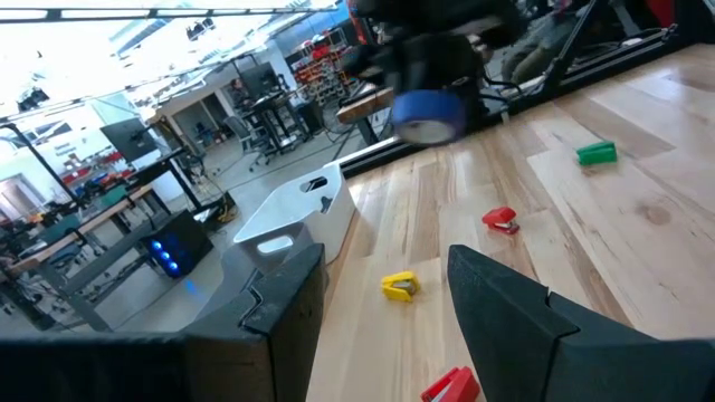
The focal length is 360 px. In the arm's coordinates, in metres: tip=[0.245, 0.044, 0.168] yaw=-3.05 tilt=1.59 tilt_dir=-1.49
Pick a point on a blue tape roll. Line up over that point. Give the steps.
Blue tape roll: pixel (428, 111)
Spot straight below the gripper: below the picture
Offset right in the picture ~ 0.055 m
Offset up in the picture ~ 0.221 m
Picture right, in the arm's axes = (cos(yaw), sin(yaw)) = (cos(-3.05), sin(-3.05)) = (-0.996, -0.091)
Picture up, in the arm's axes = (-sin(yaw), cos(yaw)) = (0.091, -0.996)
Move = offset right * picture right + offset up * picture up = 0.055 * (-0.996, -0.091) + 0.221 * (0.091, -0.996) = (-0.035, -0.225) m
New position = tip + move = (0.245, 0.044) + (-0.035, -0.225) = (0.210, -0.181) m
Distance to move = sqrt((-0.035)**2 + (-0.225)**2) = 0.228 m
Lined up before the move (within 0.02 m)? 0.228 >= 0.02, so no
